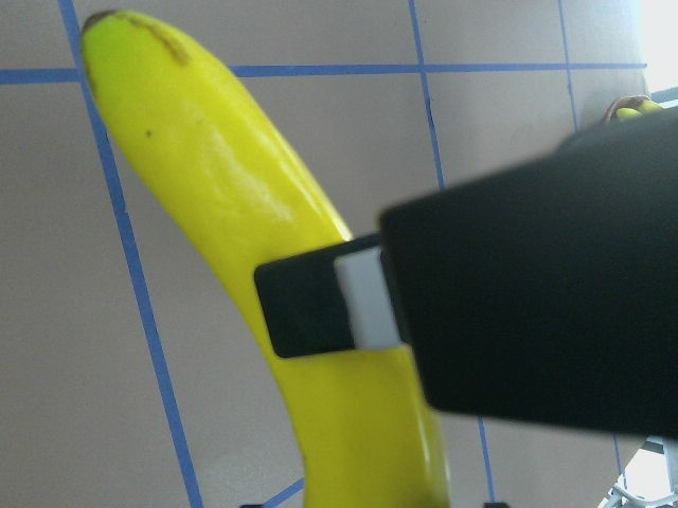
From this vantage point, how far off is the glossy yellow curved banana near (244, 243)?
11.4 centimeters

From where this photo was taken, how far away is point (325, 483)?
12.4 centimeters

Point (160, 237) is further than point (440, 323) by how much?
34.0 centimeters

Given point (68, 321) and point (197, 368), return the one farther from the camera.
point (197, 368)

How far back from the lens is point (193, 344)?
41.8 centimeters

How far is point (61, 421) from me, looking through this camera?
35.4 centimeters

